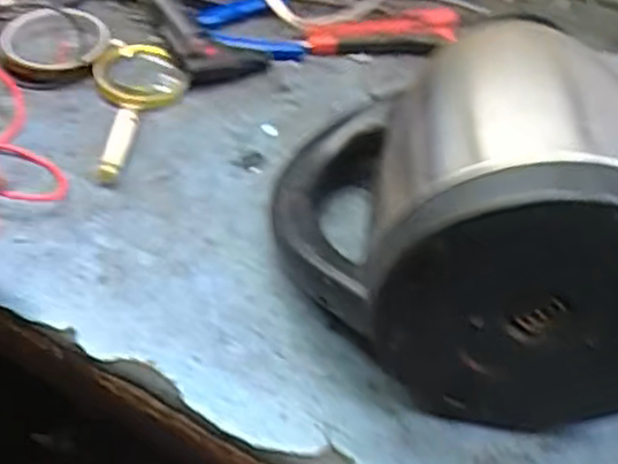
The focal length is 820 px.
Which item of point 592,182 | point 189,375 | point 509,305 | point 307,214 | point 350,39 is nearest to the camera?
point 592,182

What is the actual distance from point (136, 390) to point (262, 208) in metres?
0.158

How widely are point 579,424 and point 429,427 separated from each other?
0.077 metres

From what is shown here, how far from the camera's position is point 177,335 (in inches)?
18.14

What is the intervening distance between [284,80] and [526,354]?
323 mm

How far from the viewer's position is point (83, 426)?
115.8 cm

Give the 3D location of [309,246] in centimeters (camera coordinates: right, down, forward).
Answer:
(-0.1, 0.8, 46.8)

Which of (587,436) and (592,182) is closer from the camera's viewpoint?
(592,182)

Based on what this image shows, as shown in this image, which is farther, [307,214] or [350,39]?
[350,39]

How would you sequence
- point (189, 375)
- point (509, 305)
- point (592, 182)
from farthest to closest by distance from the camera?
point (189, 375), point (509, 305), point (592, 182)

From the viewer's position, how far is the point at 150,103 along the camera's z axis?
0.608 m

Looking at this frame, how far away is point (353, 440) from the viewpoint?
433 mm

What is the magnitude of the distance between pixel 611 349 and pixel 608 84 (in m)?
0.172

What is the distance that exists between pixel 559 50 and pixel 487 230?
18.1 cm

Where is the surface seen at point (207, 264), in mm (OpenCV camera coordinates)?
(-63, 20, 504)

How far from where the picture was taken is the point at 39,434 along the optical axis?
1169 millimetres

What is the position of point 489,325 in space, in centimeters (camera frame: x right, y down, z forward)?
(8.5, 4.4, 40.8)

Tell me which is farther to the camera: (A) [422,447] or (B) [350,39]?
(B) [350,39]

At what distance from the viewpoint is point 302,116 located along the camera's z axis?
0.625 metres

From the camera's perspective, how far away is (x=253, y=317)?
1.578ft

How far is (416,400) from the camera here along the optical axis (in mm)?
448

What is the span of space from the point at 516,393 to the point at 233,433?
145mm

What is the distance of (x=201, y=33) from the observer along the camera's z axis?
62.9 cm
